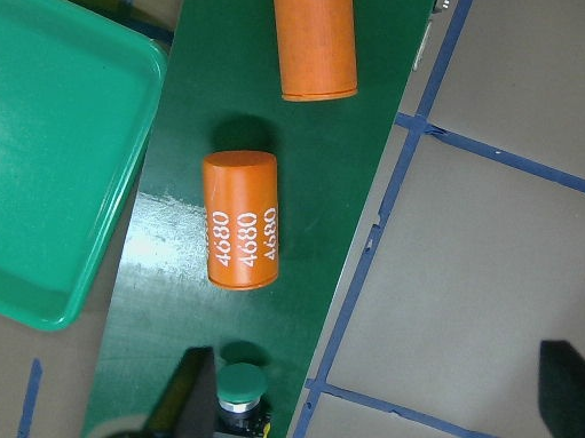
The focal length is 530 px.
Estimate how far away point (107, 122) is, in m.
0.41
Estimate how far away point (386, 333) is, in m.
0.46
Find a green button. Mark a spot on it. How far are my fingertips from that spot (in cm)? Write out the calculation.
Where the fingertips would meet: at (373, 355), depth ~ 16.0 cm
Green button: at (242, 381), depth ~ 36.9 cm
Ahead = object depth - fingertip depth = 36.9 - 16.0 = 20.9 cm
Right of the fingertips ~ -7.6 cm
Down from the fingertips ~ 9.3 cm
Straight-line distance = sqrt(ahead**2 + right**2 + down**2) = sqrt(20.9**2 + (-7.6)**2 + 9.3**2) = 24.1 cm
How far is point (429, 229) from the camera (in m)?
0.44
